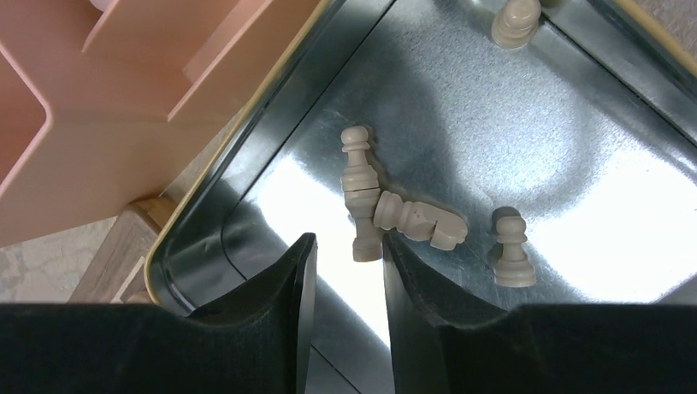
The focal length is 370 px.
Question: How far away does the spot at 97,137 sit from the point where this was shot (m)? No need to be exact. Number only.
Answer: 0.13

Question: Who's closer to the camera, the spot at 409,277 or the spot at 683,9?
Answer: spot at 409,277

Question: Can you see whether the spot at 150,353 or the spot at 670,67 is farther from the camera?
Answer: spot at 670,67

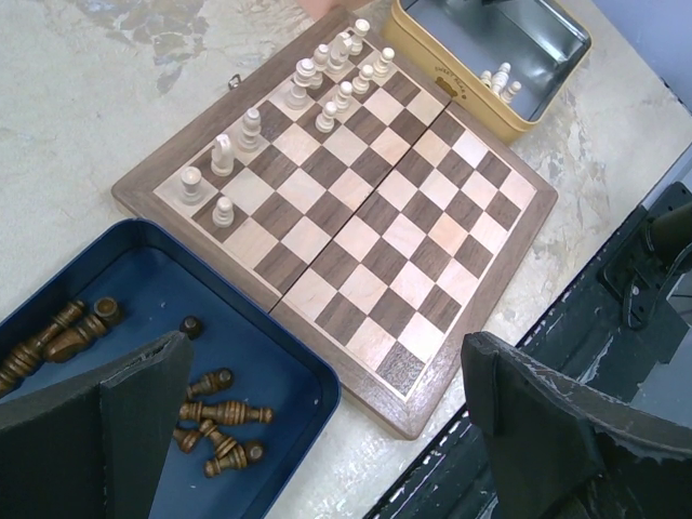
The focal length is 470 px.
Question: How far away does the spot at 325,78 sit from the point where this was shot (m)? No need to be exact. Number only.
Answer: 0.42

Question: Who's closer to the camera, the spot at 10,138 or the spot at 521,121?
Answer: spot at 10,138

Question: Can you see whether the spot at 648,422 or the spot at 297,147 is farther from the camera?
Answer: spot at 297,147

